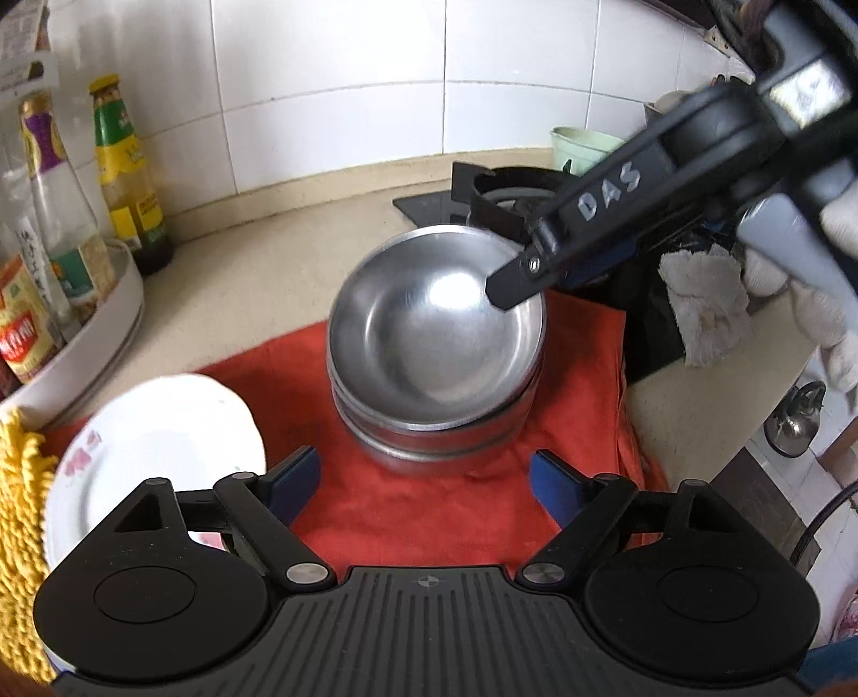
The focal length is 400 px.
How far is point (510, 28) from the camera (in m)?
0.47
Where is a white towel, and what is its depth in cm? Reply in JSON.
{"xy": [707, 296], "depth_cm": 33.8}
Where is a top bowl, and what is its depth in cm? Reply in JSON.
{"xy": [421, 351], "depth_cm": 21.4}
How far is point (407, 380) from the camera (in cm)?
20.9
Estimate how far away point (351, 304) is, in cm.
21.4
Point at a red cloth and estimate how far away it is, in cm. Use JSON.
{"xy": [368, 514], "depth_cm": 21.3}
